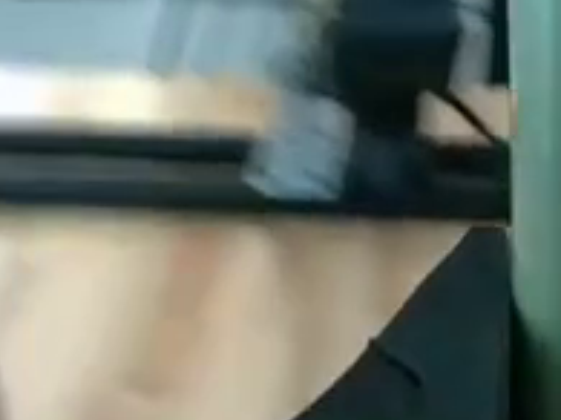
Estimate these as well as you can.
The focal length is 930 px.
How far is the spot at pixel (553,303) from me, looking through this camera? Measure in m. 0.082 m
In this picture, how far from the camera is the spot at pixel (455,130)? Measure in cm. 66.8 cm
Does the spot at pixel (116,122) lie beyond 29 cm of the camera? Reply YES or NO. YES
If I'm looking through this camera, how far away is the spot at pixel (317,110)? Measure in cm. 68.0 cm
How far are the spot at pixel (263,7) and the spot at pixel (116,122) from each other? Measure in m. 2.294 m
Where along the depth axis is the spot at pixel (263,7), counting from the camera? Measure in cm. 292.7 cm
